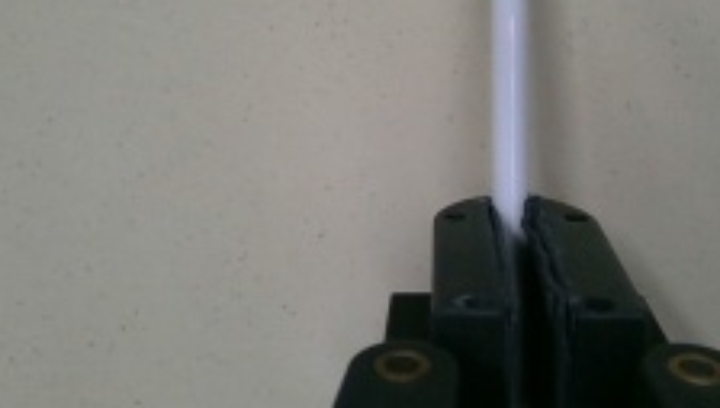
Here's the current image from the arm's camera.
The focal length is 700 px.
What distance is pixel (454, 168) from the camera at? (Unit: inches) 4.7 inches or so.
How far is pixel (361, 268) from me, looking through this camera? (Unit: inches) About 4.7 inches.
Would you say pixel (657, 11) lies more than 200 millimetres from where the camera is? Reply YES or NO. NO
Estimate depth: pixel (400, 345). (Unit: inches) Estimated at 2.8 inches.
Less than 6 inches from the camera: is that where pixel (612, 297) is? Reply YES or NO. YES
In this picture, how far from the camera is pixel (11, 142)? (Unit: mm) It's about 138 millimetres away.
